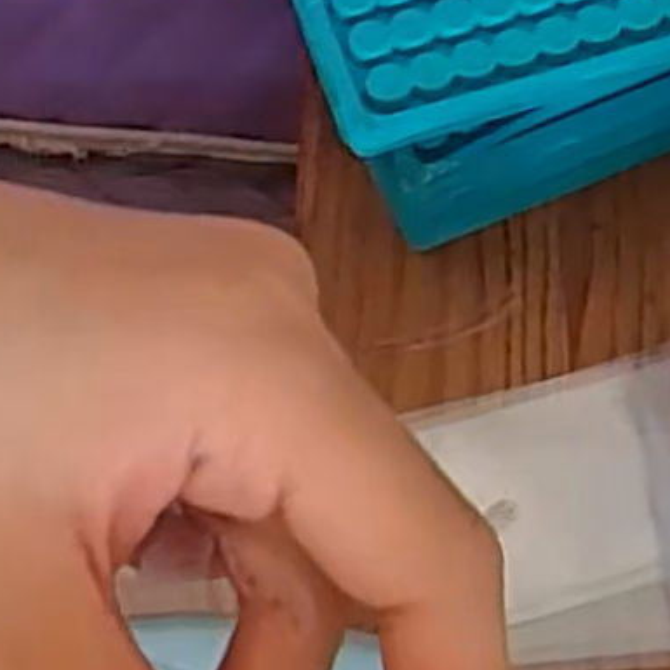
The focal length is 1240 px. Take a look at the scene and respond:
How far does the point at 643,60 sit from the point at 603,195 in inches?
3.01

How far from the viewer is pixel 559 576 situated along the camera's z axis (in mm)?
344

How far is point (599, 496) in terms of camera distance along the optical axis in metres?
0.35

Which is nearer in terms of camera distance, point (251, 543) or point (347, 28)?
point (251, 543)

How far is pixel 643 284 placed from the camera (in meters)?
0.38

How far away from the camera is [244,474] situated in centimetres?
14.2

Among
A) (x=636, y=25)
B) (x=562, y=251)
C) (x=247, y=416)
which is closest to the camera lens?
(x=247, y=416)

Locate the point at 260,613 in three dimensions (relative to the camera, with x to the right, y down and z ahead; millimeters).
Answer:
(-9, 34, 155)

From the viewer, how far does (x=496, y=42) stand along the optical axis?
320 millimetres

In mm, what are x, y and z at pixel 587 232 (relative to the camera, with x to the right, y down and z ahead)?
(78, -32, 384)

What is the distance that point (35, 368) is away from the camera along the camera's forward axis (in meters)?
0.14

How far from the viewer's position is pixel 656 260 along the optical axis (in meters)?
0.38

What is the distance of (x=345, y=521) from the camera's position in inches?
5.52

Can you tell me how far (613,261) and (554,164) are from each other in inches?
1.57

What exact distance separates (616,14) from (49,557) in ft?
0.76

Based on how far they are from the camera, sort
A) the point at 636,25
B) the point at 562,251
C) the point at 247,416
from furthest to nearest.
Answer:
the point at 562,251 → the point at 636,25 → the point at 247,416

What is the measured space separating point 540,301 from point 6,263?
251 millimetres

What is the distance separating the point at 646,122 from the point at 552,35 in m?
0.06

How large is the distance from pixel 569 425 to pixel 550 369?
0.068ft

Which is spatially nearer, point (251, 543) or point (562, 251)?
point (251, 543)

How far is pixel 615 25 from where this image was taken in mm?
320

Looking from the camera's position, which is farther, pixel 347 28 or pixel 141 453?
pixel 347 28

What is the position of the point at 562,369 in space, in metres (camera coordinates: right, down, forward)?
(0.067, 0.010, 0.370)
